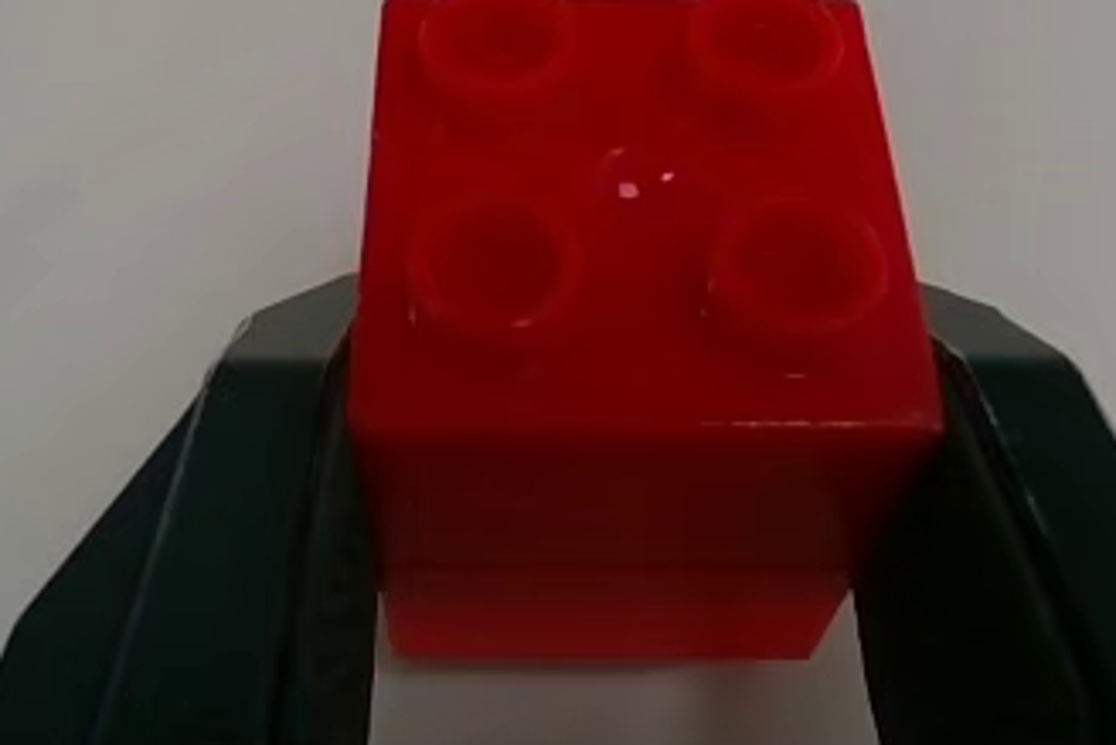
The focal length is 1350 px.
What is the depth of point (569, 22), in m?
0.081
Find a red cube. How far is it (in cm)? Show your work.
Pixel: (637, 311)
Endpoints: (355, 321), (927, 321)
Size in pixels = 927 - 355 = 572 px
Real size: about 3.1 cm
Distance = focal length * real size / size in pixels = 1350 * 3.1 / 572 = 7.3 cm
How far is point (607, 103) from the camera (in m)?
0.081
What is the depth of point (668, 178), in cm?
7.8
